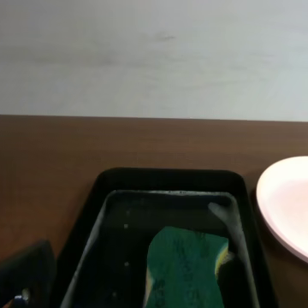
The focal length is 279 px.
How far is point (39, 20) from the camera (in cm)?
53.3
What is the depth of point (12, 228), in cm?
33.7
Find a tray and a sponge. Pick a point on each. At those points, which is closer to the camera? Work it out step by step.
Tray: pixel (167, 179), depth ≈ 37.9 cm
Sponge: pixel (188, 265), depth ≈ 26.1 cm
Compare the depths: 26.1 < 37.9
Closer to the camera: sponge
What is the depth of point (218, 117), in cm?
63.0
